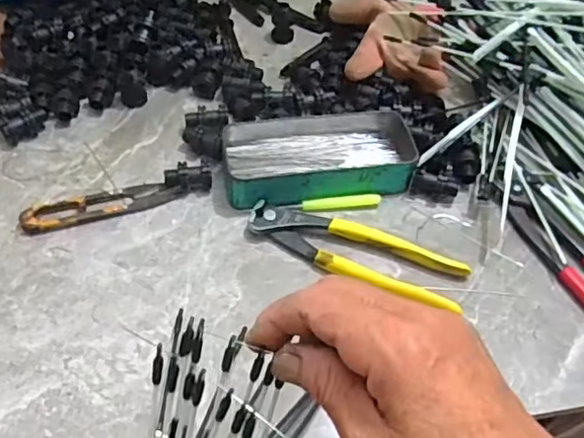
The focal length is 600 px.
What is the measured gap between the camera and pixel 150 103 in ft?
1.83

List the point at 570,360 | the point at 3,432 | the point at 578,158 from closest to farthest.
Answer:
the point at 3,432
the point at 570,360
the point at 578,158

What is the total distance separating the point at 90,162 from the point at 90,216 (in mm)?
64

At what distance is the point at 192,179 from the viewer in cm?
48.3

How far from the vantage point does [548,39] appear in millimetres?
533

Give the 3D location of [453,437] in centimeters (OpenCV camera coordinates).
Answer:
(5.6, 7.5, 20.5)

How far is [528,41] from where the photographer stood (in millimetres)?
536

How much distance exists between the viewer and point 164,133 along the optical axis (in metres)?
0.53

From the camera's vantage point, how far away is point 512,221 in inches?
18.96

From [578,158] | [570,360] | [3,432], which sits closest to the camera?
[3,432]

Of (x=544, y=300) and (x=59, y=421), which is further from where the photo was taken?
(x=544, y=300)

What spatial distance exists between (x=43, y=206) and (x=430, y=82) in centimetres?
34.8

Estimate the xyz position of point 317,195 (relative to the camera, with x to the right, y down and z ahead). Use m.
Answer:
(0.020, -0.018, 0.473)

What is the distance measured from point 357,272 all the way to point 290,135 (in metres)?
0.14

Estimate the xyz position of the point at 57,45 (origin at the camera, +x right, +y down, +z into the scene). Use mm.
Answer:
(-216, -159, 547)

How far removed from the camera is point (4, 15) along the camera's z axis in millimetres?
597

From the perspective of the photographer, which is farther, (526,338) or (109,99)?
(109,99)

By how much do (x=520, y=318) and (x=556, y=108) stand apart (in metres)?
0.20

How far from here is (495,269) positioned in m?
0.46

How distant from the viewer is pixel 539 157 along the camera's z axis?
53.0 cm

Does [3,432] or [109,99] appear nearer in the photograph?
[3,432]

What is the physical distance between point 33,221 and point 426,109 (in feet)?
1.13

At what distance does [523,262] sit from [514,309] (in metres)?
0.04
